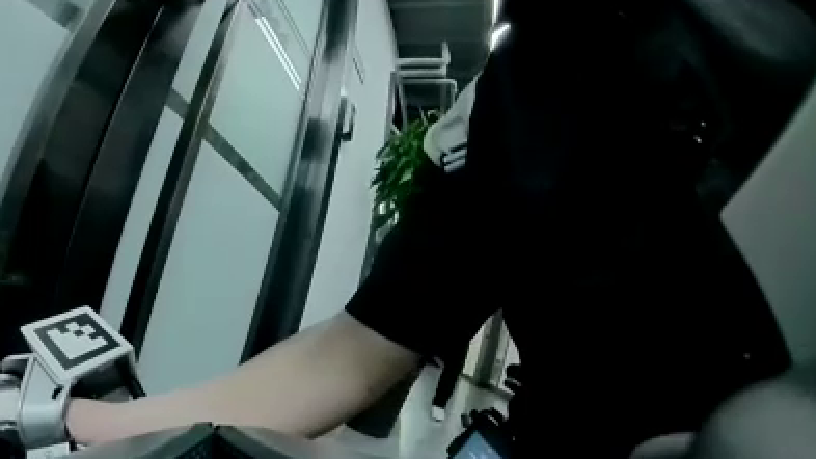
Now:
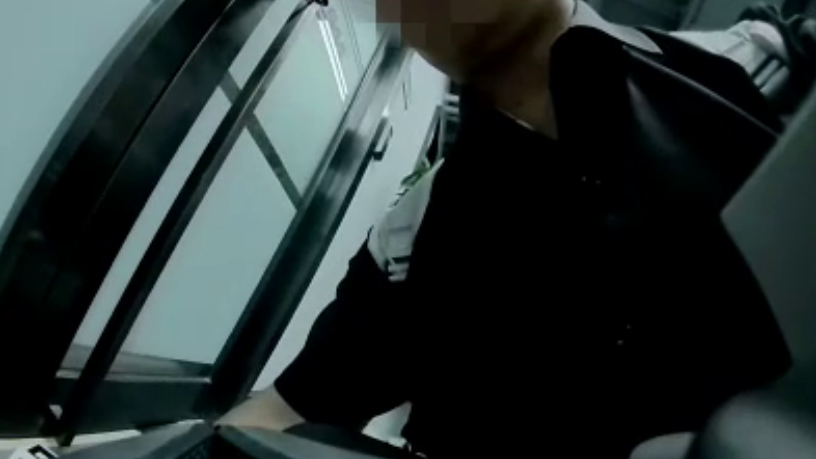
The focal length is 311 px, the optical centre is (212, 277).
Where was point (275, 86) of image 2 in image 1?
[224, 90]
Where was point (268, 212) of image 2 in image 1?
[251, 218]
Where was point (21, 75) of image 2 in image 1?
out of view
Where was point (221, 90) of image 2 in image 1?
[168, 108]
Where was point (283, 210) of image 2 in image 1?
[265, 215]
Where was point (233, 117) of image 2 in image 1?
[189, 131]
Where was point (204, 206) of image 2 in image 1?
[181, 230]
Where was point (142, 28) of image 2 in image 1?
[63, 61]
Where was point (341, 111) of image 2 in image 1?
[299, 100]
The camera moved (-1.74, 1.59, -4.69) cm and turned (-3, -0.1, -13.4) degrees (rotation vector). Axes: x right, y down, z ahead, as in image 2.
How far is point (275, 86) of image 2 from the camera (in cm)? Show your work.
Match in image 1: (224, 90)
Lens distortion: too large to triangulate
Estimated depth: about 72.4 cm
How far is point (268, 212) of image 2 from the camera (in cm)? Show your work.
Match in image 1: (251, 218)
Lens distortion: small
Corrected for the turn = (251, 218) rotated by (3, 0.1, 13.4) degrees = (267, 212)
Parallax in x = 267 - 268 = -1 px, too small to triangulate
Estimated depth: about 93.2 cm
